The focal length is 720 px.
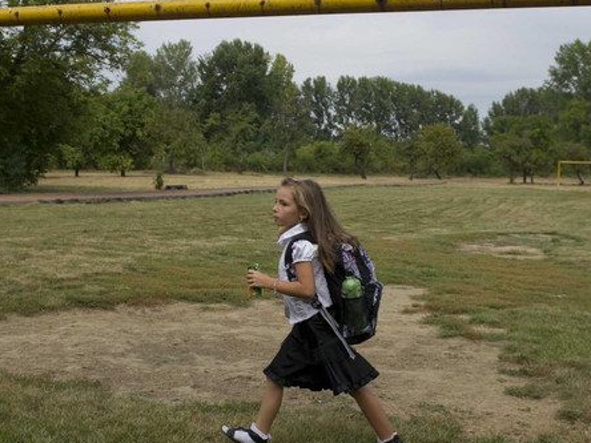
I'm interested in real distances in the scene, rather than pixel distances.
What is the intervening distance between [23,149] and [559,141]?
2355 inches

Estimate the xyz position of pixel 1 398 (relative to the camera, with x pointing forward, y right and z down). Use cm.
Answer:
(458, -190, 114)

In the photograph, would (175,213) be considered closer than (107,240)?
No

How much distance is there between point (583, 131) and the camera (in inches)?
2941

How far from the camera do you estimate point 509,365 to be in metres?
6.10

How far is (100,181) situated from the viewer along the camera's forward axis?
162 ft

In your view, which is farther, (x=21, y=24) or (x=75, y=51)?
(x=75, y=51)

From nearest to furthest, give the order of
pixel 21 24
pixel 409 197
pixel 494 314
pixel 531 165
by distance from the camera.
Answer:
pixel 21 24 → pixel 494 314 → pixel 409 197 → pixel 531 165

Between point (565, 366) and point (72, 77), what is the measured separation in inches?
1105

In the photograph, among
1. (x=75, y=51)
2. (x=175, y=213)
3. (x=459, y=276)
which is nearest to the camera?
(x=459, y=276)

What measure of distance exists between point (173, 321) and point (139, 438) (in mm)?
3506

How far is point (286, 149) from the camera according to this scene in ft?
248

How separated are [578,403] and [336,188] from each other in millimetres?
40941

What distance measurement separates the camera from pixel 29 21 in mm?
5416

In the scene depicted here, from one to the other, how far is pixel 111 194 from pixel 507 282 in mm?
22792

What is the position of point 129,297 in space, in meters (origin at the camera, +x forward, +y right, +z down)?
(8.48, -1.97, 0.90)

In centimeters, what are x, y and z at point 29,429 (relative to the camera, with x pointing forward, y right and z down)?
(406, -152, 119)

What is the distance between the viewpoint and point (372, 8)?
4517 millimetres

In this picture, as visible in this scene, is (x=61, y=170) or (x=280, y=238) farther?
(x=61, y=170)

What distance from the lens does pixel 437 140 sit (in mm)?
70271

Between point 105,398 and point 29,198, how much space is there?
862 inches

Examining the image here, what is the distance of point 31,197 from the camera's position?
25.9m

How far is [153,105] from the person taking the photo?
6291 centimetres
